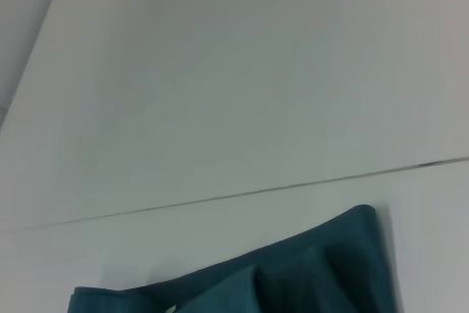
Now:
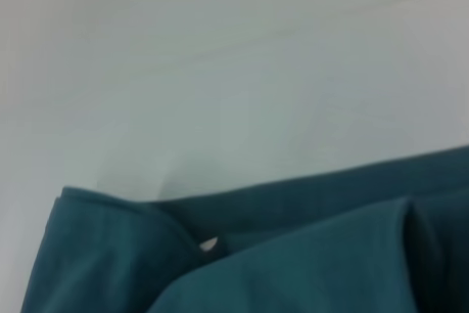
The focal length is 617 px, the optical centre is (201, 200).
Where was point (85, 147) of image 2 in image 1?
[81, 264]
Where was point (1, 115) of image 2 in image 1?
[25, 230]
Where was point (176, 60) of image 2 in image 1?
[139, 209]
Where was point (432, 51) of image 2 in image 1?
[270, 232]
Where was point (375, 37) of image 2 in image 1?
[245, 216]
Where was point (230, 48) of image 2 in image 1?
[171, 207]
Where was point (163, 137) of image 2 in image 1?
[129, 264]
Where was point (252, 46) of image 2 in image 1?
[183, 208]
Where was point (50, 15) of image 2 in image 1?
[61, 156]
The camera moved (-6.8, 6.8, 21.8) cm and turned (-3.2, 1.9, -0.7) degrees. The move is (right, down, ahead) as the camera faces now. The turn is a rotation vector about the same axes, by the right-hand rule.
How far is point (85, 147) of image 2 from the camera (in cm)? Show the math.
Match in image 1: (81, 264)
Lens distortion: small
Corrected for the turn = (81, 264) rotated by (3.2, -1.9, 0.7) degrees = (60, 228)
Parallax in y = 228 - 147 = 81 px
Pixels from centre = 228 - 200 = 28 px
Depth = (focal length × move down - pixels from centre × move ahead) / parallax = (617 × 6.8 - 28 × 21.8) / 81 = (4195.6 - 610.4) / 81 = 3585.2 / 81 = 44.3 cm
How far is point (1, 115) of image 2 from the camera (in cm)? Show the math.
Match in image 1: (25, 230)
Lens distortion: small
Corrected for the turn = (25, 230) rotated by (3.2, -1.9, 0.7) degrees = (3, 193)
Parallax in y = 193 - 115 = 78 px
Pixels from centre = 193 - 200 = -7 px
Depth = (focal length × move down - pixels from centre × move ahead) / parallax = (617 × 6.8 - (-7) × 21.8) / 78 = (4195.6 - (-152.6)) / 78 = 4348.2 / 78 = 55.7 cm
